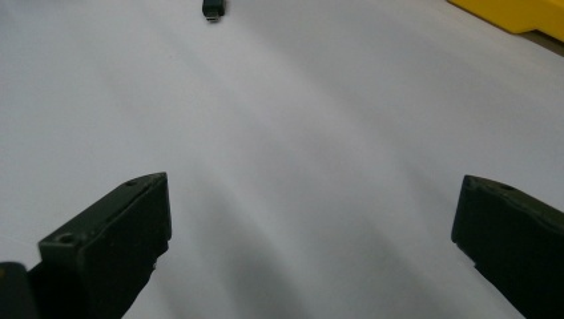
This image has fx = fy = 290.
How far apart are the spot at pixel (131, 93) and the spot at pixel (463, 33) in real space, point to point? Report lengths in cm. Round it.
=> 21 cm.
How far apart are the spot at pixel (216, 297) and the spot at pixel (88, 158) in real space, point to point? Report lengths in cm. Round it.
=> 10 cm.
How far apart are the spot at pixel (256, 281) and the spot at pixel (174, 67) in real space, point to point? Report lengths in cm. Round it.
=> 13 cm.
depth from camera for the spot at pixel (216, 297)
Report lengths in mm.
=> 114 mm.
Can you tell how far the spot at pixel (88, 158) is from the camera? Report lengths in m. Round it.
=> 0.15 m.
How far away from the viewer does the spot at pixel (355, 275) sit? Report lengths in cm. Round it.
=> 12 cm.
